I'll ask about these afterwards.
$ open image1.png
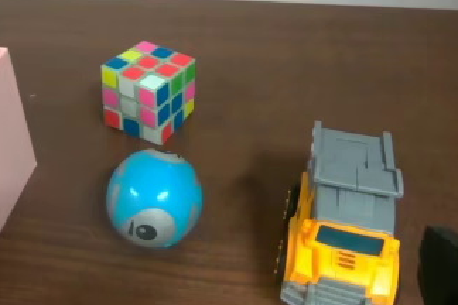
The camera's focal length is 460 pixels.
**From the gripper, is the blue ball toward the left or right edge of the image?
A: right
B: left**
B: left

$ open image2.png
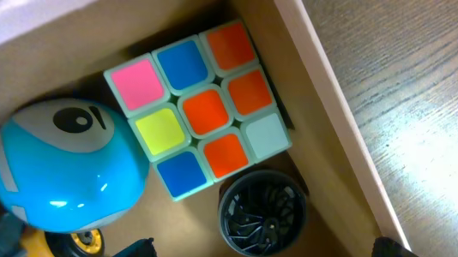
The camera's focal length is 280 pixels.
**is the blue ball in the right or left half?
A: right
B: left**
B: left

